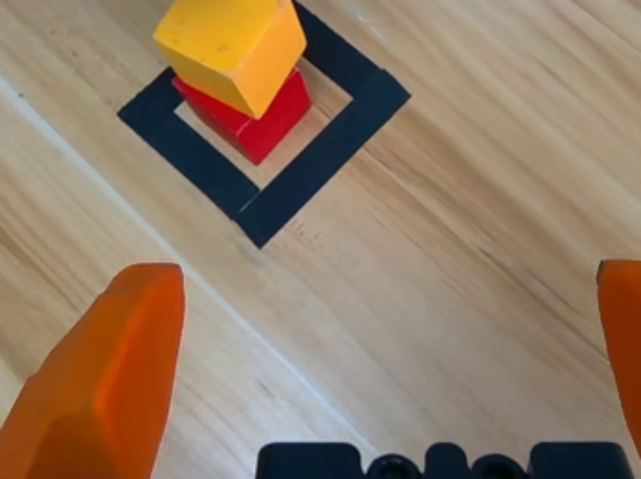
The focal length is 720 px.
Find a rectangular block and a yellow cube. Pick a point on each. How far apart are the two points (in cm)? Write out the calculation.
Rectangular block: pixel (256, 138), depth ~ 32.5 cm
Yellow cube: pixel (230, 37), depth ~ 26.9 cm
Offset in the image plane ~ 3.0 cm
Depth offset = 32.5 - 26.9 = 5.6 cm
Distance = sqrt(offset in the image plane**2 + depth offset**2) = sqrt(3.0**2 + 5.6**2) = 6.4 cm
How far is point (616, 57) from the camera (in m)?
0.339
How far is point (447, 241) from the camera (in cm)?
32.7
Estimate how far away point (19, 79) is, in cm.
36.4
